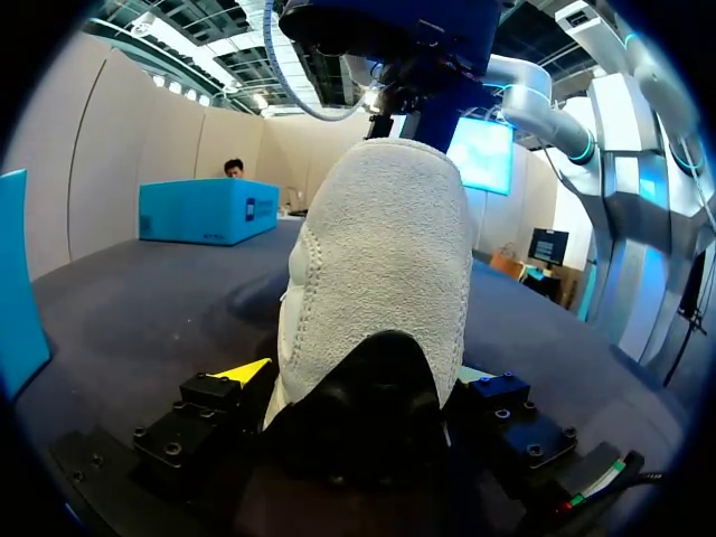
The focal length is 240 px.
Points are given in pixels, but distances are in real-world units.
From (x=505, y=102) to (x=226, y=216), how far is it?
26.57 inches

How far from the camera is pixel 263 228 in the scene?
631 millimetres

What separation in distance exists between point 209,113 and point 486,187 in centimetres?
279.5

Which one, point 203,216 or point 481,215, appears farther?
point 481,215

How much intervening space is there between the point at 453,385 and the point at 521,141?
15.072 ft

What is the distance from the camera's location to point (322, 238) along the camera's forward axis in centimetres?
8.5

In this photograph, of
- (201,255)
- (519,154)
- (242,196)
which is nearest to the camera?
(201,255)

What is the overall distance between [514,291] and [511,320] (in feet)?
0.534

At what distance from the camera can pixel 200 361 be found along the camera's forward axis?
0.125m

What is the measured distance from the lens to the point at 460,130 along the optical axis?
162.6cm

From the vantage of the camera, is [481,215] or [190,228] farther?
[481,215]

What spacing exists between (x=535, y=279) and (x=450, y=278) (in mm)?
2478

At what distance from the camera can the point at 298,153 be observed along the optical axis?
230.4 centimetres

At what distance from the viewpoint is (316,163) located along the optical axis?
2305 mm

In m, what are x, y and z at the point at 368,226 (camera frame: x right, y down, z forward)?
(0.004, -0.017, 0.082)

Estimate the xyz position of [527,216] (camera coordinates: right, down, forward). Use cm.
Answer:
(191.1, -64.7, 207.7)

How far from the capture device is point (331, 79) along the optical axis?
3.574 metres

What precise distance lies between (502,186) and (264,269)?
1995mm

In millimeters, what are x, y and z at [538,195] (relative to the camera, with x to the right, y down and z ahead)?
(2129, -924, 2037)

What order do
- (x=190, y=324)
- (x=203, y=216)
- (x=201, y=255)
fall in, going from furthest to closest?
(x=203, y=216) → (x=201, y=255) → (x=190, y=324)

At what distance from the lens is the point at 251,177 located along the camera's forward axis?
2.392 meters

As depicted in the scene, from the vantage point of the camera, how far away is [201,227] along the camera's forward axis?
0.419 meters

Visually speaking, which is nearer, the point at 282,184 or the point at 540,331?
the point at 540,331
